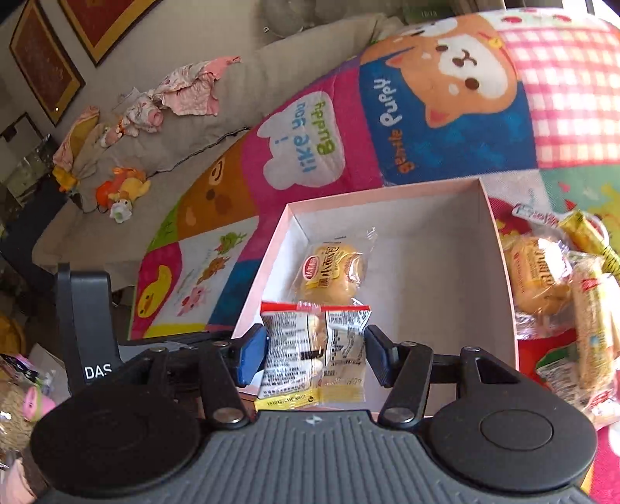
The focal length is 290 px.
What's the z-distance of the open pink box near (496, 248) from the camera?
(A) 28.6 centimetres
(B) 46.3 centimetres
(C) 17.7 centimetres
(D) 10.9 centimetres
C
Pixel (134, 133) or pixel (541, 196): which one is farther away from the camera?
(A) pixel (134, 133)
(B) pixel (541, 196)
A
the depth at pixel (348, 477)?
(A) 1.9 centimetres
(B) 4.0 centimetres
B
